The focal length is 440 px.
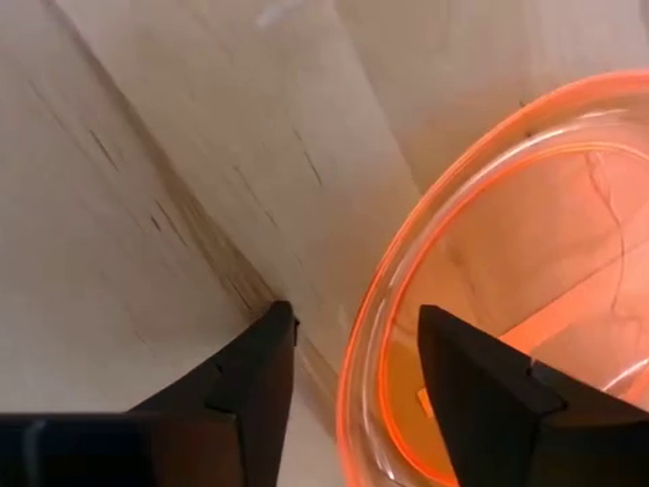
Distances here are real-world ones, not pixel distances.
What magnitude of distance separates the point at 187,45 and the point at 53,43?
2.3cm

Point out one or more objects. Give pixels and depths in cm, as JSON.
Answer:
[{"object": "small orange plate", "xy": [541, 257], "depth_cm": 13.3}]

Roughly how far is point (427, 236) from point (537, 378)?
0.05 metres

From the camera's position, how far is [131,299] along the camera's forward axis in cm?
9.3

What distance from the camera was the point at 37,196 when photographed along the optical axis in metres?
0.08

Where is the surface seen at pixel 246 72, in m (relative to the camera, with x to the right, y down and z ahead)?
(-0.016, -0.035, 0.088)

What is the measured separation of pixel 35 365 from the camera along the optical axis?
0.296 ft

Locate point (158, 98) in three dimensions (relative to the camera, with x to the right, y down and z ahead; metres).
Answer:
(-0.032, -0.028, 0.084)

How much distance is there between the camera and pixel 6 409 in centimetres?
9.1

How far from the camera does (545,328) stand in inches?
5.53

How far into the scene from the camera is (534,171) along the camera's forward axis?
0.12m

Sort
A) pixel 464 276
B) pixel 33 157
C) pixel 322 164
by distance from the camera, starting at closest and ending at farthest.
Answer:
pixel 33 157 → pixel 322 164 → pixel 464 276

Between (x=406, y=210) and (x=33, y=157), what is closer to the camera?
(x=33, y=157)

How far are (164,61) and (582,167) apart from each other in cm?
11.7

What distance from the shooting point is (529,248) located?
0.13 m

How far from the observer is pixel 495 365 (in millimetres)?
74

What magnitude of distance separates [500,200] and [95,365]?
0.361 feet

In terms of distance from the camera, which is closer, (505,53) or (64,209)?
(64,209)
